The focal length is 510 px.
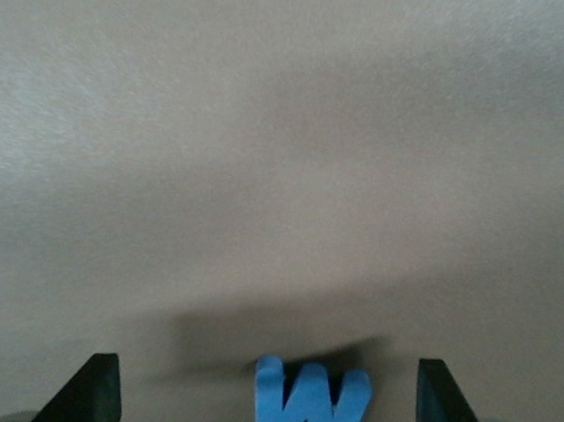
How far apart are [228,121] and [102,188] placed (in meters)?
0.04

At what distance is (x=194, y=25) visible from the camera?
151 millimetres

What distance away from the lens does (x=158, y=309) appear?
16.9 cm

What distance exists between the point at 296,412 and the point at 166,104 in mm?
107

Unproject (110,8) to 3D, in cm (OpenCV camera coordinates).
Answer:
(-5.1, -6.1, 15.0)

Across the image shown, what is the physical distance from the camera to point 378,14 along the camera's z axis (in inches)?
5.85

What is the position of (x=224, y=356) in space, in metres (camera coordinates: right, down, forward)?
(-0.019, 0.049, 0.172)

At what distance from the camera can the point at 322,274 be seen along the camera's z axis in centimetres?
16.6

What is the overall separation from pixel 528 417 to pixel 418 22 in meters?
0.14

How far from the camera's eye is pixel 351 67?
0.15 meters

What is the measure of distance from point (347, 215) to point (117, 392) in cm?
8.9

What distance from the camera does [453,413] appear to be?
0.388ft

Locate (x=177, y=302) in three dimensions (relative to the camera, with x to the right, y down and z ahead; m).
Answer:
(-0.034, 0.030, 0.169)

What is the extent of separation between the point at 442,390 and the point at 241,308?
69mm

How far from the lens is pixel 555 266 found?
0.16 m

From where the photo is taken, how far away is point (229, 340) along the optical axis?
17.1cm

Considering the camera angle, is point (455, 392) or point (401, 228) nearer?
point (455, 392)

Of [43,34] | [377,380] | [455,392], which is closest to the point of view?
[455,392]

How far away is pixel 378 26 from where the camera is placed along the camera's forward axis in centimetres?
14.9

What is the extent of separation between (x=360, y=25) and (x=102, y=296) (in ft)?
0.39

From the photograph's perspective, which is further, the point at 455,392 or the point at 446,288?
the point at 446,288

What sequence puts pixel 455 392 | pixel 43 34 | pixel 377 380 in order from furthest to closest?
pixel 377 380 → pixel 43 34 → pixel 455 392
